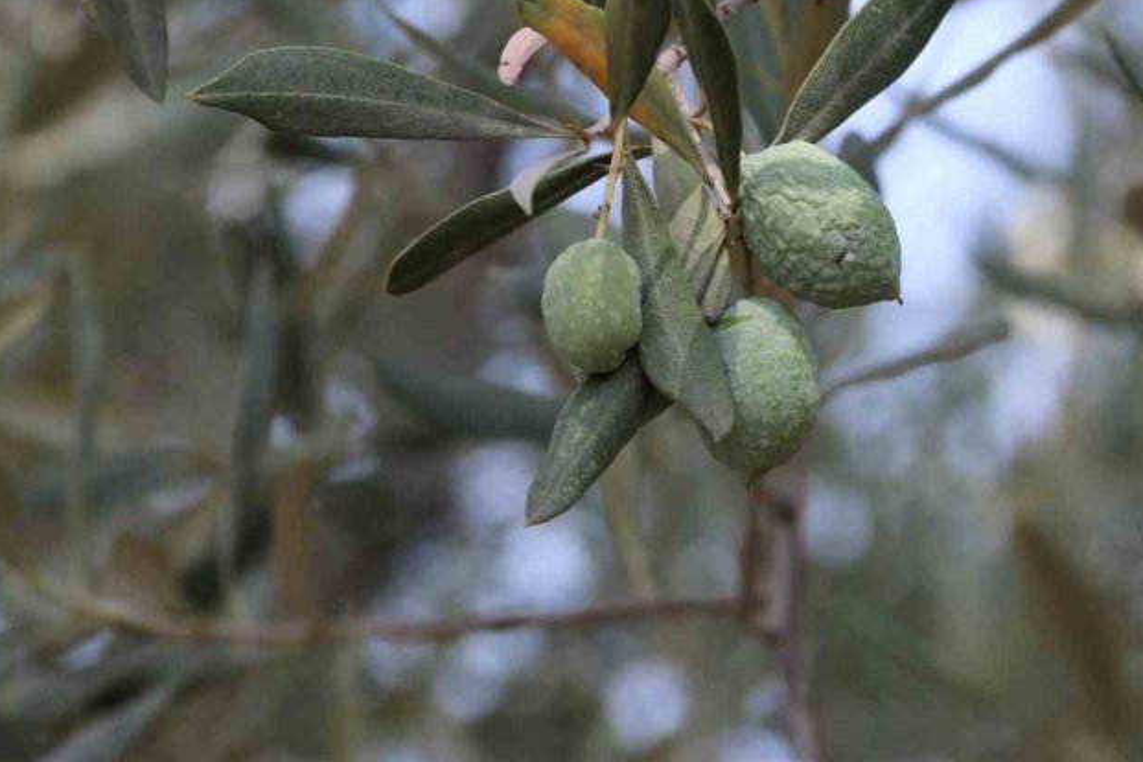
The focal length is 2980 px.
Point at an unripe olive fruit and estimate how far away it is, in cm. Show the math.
Pixel: (766, 385)
Opposite edges: (764, 299), (766, 470)
Apparent span = √((766 - 764)² + (470 - 299)²) = 171 px
Physical span ≈ 2.0 cm
Distance from the camera = focal length × physical span / apparent span = 2980 × 2.0 / 171 = 34.9 cm
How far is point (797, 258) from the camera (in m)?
0.36
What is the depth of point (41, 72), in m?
0.68
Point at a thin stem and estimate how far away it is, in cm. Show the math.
Pixel: (611, 179)
Opposite edges: (600, 240), (623, 118)
Apparent span = √((623 - 600)² + (240 - 118)²) = 124 px
Physical span ≈ 1.5 cm
Distance from the camera = focal length × physical span / apparent span = 2980 × 1.5 / 124 = 36.0 cm
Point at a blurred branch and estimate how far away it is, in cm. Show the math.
Pixel: (372, 626)
Opposite edges: (52, 599), (737, 615)
Apparent span = √((737 - 52)² + (615 - 599)²) = 685 px
Physical span ≈ 13.2 cm
Distance from the camera = focal length × physical span / apparent span = 2980 × 13.2 / 685 = 57.4 cm
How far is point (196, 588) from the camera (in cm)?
61.7
